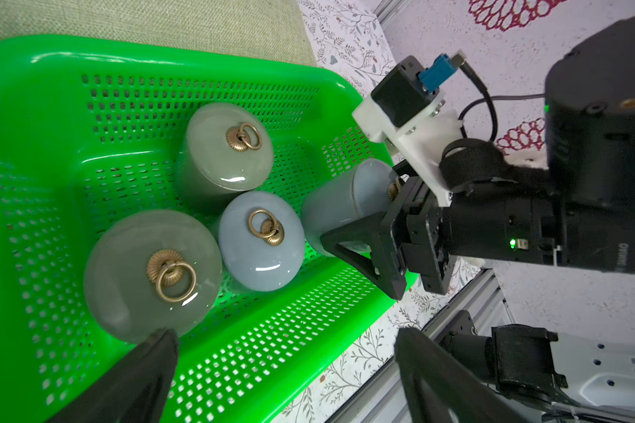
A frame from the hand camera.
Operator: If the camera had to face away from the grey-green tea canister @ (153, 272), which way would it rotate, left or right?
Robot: right
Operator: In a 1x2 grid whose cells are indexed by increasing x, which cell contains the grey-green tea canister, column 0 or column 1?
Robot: column 0
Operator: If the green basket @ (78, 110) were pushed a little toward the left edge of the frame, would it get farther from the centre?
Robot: yes
